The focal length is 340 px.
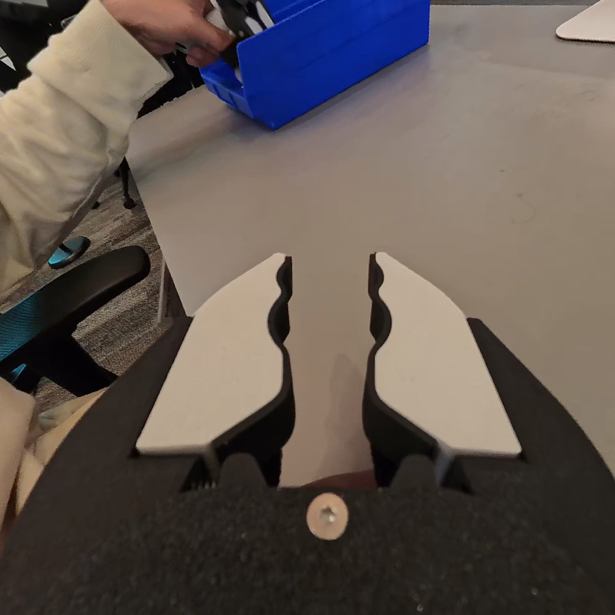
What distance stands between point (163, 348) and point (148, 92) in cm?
44.5

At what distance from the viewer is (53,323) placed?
0.388 meters

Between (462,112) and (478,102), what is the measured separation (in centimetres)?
2.1

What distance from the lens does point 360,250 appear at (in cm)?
25.2

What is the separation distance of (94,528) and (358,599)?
1.58 inches

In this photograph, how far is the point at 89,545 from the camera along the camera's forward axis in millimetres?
55

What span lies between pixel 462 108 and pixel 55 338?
19.71 inches

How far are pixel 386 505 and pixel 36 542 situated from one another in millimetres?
52

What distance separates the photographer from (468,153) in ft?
0.904

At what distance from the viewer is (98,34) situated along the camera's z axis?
1.140 ft

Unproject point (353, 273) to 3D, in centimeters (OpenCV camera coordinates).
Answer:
(3.4, -2.5, 24.0)

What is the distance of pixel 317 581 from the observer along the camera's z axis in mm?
46

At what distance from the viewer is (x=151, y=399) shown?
75mm

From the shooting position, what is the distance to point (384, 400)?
0.234 feet

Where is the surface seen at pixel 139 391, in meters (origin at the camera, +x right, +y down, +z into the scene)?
(-0.035, 0.017, 0.077)

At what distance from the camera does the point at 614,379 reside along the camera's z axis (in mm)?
148

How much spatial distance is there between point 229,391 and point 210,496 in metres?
0.023

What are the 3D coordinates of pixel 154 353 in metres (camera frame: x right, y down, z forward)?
(-0.036, 0.011, 0.085)
